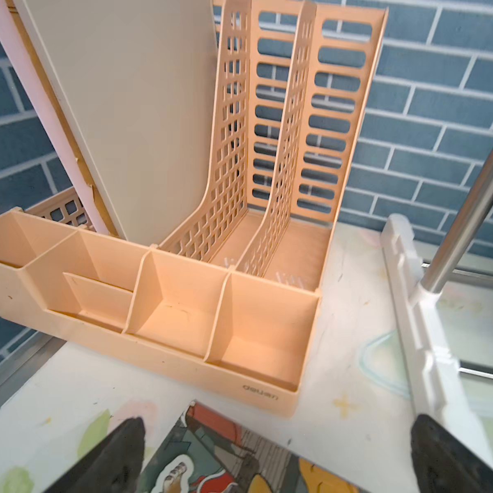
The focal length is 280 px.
With respect to the gripper tips, the lateral displacement of the peach file organizer at pixel <201, 307> is 8 centimetres to the left.
The remaining forward travel before the fingers are even with the peach file organizer at pixel <201, 307> is 17 centimetres.
